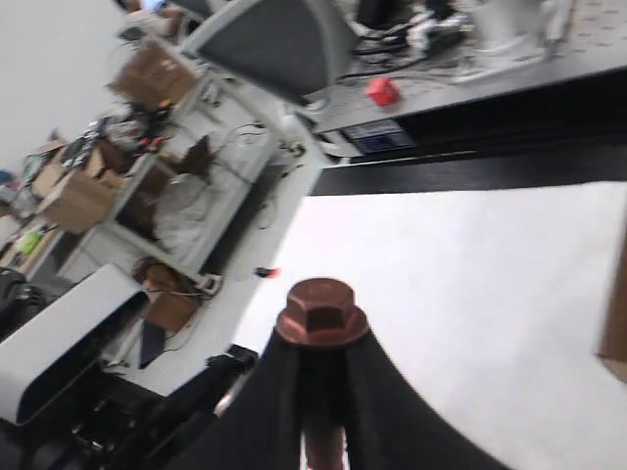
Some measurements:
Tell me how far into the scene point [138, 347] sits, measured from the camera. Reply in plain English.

Relative to the camera, point [138, 347] sits at a depth of 2340 millimetres.

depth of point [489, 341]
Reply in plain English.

The distance from the camera to point [489, 341] is 424 millimetres.

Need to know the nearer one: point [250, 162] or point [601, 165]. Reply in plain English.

Depth-wise, of point [250, 162] and point [601, 165], the nearer is point [601, 165].

